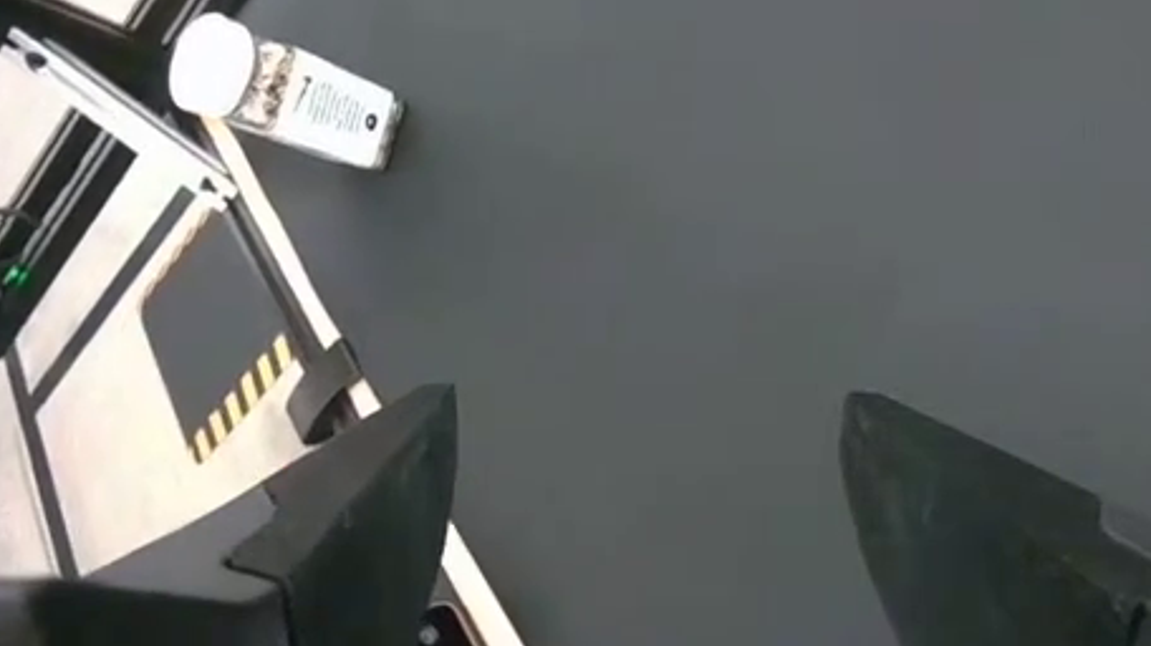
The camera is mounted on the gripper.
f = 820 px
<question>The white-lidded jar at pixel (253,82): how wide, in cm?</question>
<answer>4.4 centimetres</answer>
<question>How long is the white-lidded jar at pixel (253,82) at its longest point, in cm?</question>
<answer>10.9 centimetres</answer>
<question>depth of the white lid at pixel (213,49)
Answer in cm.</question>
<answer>36.5 centimetres</answer>
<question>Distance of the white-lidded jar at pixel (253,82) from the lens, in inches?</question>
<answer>14.5 inches</answer>
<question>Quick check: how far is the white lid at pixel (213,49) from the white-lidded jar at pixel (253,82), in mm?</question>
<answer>22 millimetres</answer>
